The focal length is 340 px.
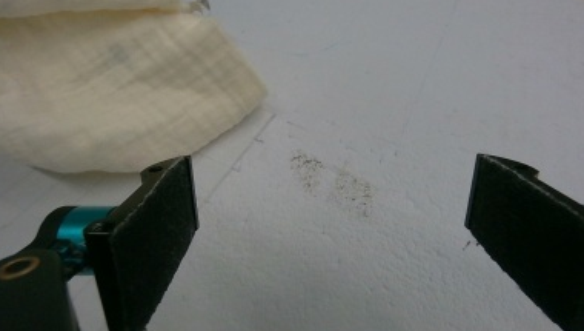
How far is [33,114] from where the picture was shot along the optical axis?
0.153m

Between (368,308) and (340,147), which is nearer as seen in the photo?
(368,308)

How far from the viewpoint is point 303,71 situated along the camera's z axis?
0.779ft

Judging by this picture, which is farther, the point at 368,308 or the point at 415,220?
the point at 415,220

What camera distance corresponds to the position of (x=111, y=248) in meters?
0.060

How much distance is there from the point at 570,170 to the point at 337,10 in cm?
21.1

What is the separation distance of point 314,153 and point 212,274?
3.31 inches

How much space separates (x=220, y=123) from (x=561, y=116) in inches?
8.33

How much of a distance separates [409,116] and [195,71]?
13.0cm

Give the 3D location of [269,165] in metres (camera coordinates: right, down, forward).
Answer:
(-0.012, 0.000, 0.185)

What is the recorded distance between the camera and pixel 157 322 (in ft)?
0.448

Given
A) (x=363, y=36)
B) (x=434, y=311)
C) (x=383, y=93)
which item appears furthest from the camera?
(x=363, y=36)

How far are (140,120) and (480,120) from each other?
0.647 feet

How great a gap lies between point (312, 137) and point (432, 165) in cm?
6.9

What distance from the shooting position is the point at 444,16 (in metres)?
0.282

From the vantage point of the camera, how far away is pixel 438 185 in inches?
6.89

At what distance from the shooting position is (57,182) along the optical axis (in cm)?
18.1

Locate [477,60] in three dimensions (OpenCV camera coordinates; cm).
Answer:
(13.7, -7.7, 24.2)

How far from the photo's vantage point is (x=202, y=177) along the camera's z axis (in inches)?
7.14

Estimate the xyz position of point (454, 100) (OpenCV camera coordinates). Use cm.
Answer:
(10.6, -4.2, 21.6)

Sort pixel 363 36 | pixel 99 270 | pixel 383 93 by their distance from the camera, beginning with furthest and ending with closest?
pixel 363 36 > pixel 383 93 > pixel 99 270

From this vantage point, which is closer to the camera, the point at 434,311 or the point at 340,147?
the point at 434,311

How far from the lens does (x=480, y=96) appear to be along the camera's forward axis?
0.218 m
